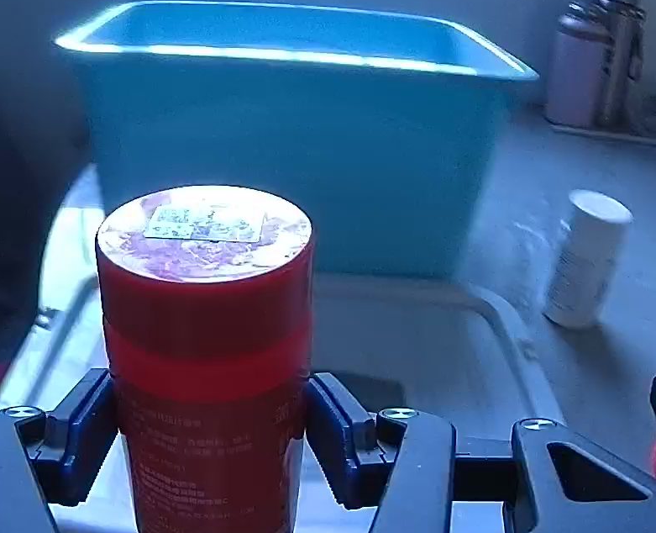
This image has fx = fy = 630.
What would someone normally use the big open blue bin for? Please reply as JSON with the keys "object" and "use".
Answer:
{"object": "blue plastic bin", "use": "storing or carrying items"}
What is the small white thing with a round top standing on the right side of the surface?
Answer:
It is a small white bottle with a cap and a printed label.
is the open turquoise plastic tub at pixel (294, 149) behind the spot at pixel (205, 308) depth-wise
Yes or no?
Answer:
yes
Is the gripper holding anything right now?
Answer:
Yes, it is holding a red cylindrical container with pale printed writing between its two jaws.
